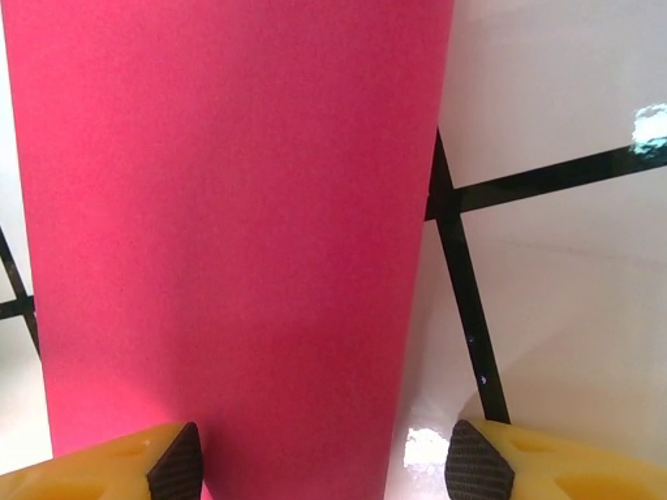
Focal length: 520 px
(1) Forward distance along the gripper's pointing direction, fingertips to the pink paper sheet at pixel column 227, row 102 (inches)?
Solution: 0.8 in
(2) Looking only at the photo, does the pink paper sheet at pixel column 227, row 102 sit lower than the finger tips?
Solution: no
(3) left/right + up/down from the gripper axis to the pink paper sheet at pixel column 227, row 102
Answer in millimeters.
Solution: 17 mm to the left and 57 mm up
